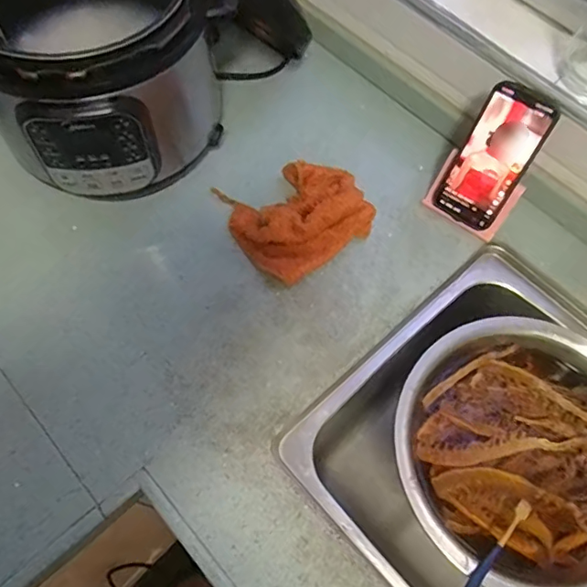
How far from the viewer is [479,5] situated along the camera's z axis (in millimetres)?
644

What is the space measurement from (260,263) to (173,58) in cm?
23.7

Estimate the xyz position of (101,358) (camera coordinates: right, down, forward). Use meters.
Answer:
(-0.212, 0.073, 0.586)

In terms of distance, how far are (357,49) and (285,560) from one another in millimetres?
680

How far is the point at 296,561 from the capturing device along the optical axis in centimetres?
50.0

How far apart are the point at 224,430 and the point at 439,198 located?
15.20 inches

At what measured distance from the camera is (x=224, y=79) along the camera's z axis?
0.751 metres

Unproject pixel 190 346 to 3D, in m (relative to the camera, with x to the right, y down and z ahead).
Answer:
(-0.114, 0.059, 0.588)

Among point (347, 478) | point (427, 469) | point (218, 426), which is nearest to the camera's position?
point (218, 426)

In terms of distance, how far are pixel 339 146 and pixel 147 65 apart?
30.1 cm

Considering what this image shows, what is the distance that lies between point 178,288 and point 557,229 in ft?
1.585

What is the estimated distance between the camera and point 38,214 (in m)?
0.652

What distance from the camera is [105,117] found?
51.2cm

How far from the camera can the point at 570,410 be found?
24.45 inches

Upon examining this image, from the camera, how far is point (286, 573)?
1.624 feet

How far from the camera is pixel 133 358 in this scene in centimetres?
58.2

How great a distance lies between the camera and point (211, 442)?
0.541m

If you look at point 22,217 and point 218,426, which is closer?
point 218,426

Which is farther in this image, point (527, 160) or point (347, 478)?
point (347, 478)

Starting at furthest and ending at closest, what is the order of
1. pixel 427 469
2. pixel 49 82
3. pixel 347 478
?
1. pixel 347 478
2. pixel 427 469
3. pixel 49 82

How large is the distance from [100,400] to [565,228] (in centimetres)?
59.5

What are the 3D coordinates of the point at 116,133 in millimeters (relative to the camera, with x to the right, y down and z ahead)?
(-176, -159, 526)

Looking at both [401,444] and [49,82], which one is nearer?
[49,82]
